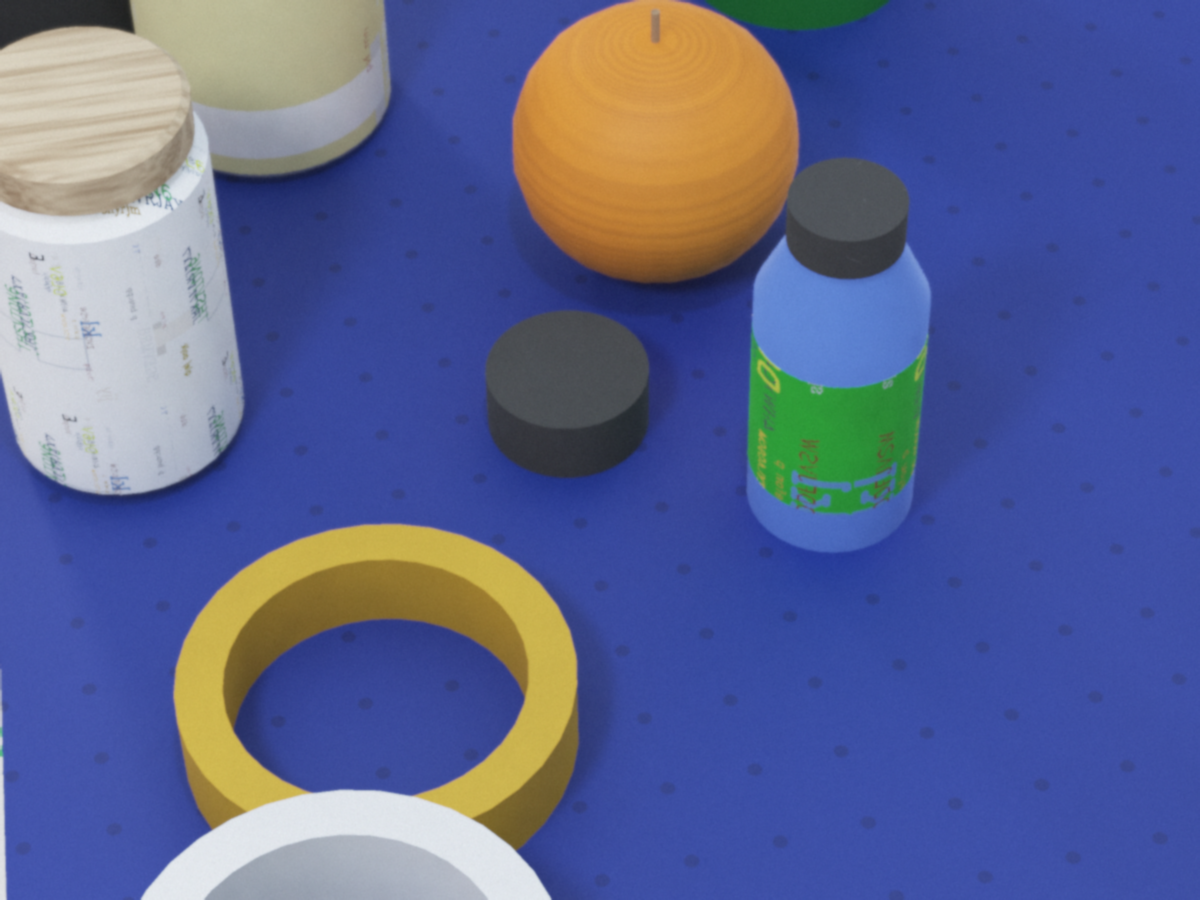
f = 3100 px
**So how far away from us is the cap located at (567, 393) in this picture?
[a] 47 centimetres
[b] 84 centimetres**
b

**Looking at the picture, what's the actual width of the cap located at (567, 393)?
[a] 2 centimetres
[b] 4 centimetres**
b

**Can the hand, opened 3 centimetres, get around the bottle located at (837, 362)?
[a] No
[b] Yes**
a

**Taking depth into account, what's the distance between the jar located at (111, 265) and the bottle located at (837, 362)?
[a] 29 centimetres
[b] 18 centimetres**
b

**Find the distance between the roll of tape located at (371, 589) and the cap located at (567, 393).
[a] 2 centimetres
[b] 4 centimetres
[c] 8 centimetres**
c

